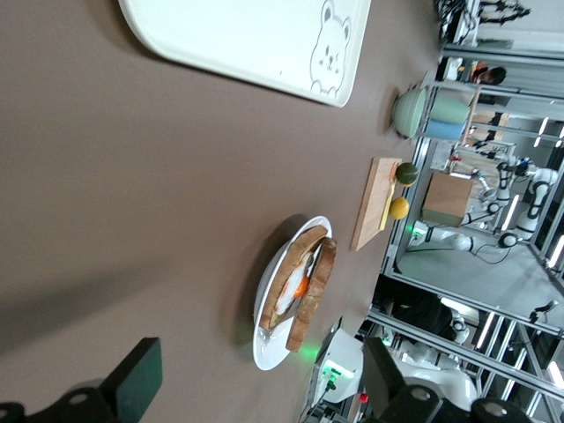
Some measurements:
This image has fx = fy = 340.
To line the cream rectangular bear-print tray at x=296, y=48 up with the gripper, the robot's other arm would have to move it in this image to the left.
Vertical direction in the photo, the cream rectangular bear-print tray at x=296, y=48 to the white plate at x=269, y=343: down.
